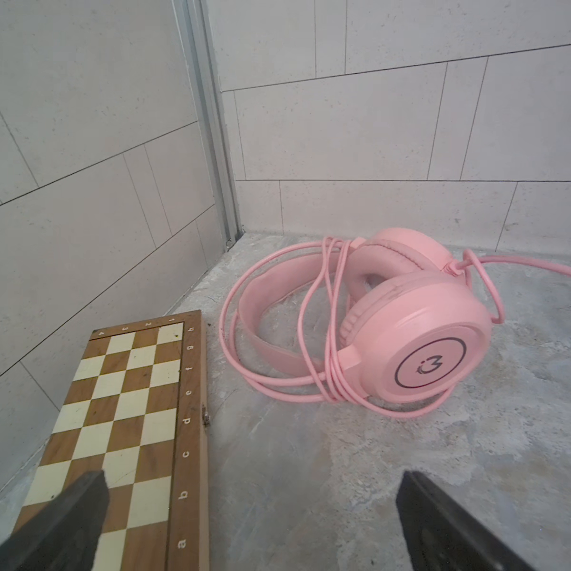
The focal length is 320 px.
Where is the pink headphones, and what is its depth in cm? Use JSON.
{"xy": [410, 341], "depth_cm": 20.5}
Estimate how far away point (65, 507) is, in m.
0.080
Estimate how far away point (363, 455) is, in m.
0.235
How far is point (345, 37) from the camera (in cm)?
38.1
